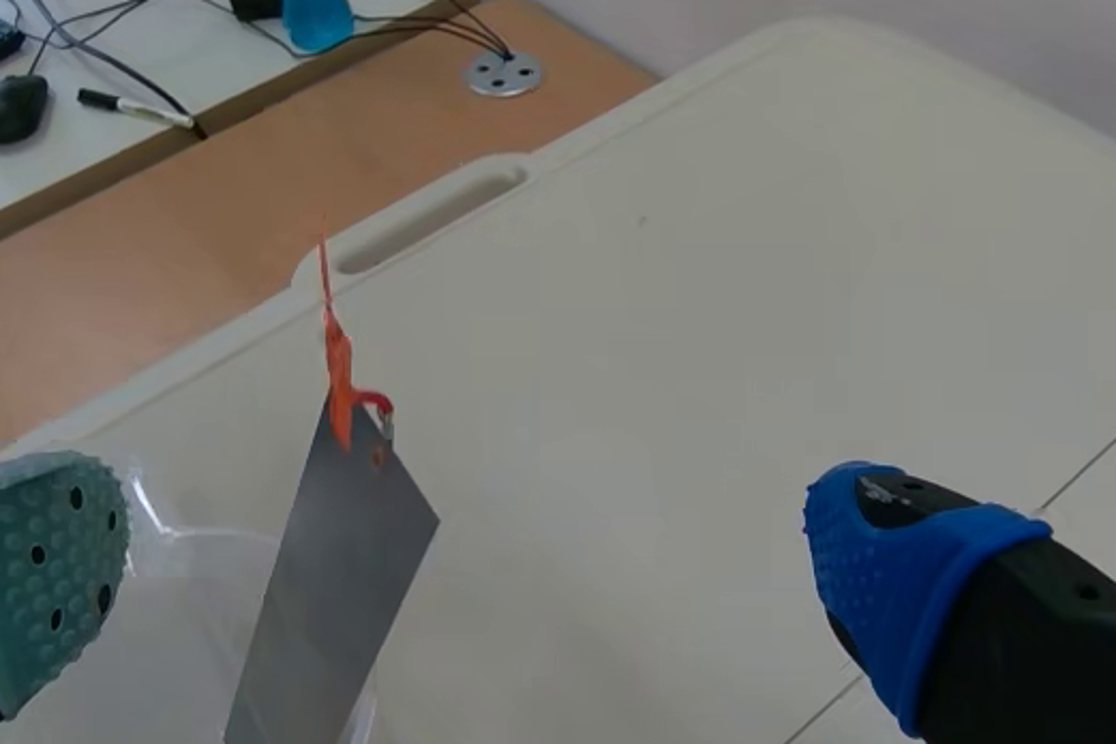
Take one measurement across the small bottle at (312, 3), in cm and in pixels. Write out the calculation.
Physical size ≈ 6.0 cm
Edges: (284, 6), (345, 0)
Apparent size = sqrt((345 - 284)^2 + (6 - 0)^2) = 61 px
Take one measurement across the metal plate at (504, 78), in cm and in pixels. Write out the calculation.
Physical size ≈ 7.3 cm
Edges: (465, 75), (540, 75)
Apparent size = 540 - 465 = 75 px
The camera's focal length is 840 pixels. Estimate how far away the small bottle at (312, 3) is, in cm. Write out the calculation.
Depth = focal length * physical size / apparent size = 840 * 6.0 / 61 = 82.6 cm
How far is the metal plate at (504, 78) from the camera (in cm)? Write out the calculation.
Depth = focal length * physical size / apparent size = 840 * 7.3 / 75 = 81.8 cm
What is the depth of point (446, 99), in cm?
79.4
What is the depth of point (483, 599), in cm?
28.5
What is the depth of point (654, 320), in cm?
34.5
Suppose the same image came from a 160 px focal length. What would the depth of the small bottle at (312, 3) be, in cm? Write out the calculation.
Depth = focal length * physical size / apparent size = 160 * 6.0 / 61 = 15.7 cm
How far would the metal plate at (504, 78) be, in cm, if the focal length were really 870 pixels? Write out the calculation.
Depth = focal length * physical size / apparent size = 870 * 7.3 / 75 = 84.7 cm
